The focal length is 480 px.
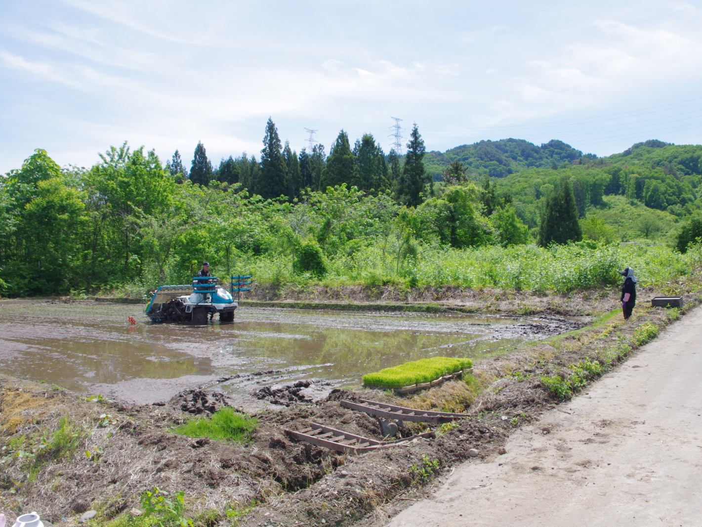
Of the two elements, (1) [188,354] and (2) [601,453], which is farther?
(1) [188,354]

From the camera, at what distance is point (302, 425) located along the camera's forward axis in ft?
19.7

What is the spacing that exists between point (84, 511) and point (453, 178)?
5320 cm

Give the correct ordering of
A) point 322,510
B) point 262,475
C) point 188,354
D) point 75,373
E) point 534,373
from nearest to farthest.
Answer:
point 322,510 < point 262,475 < point 534,373 < point 75,373 < point 188,354

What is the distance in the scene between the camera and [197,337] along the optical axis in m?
14.4

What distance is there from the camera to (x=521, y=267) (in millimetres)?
20076

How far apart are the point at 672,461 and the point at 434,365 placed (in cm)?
365

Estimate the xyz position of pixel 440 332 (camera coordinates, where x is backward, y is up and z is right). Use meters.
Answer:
(-13.79, -1.99, 2.58)

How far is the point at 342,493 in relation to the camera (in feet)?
13.8

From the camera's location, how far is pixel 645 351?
10184 millimetres

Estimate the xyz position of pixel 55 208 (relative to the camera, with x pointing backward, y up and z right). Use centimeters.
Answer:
(-3524, 398, -2135)

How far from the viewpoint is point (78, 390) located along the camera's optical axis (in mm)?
8542

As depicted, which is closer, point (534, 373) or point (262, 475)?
point (262, 475)

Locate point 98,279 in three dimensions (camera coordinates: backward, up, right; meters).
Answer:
(-37.30, -1.19, -19.35)

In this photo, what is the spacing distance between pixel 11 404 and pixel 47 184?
3419cm

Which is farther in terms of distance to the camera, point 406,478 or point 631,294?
point 631,294

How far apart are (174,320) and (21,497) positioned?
13.7 metres

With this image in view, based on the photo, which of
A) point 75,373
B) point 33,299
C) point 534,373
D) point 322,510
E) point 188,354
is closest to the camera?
point 322,510

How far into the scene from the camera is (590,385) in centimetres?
777

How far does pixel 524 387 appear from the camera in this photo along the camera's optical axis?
7.27m

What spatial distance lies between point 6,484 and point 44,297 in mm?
34484

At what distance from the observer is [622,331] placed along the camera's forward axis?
11.6 meters

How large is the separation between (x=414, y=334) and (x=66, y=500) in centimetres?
1025
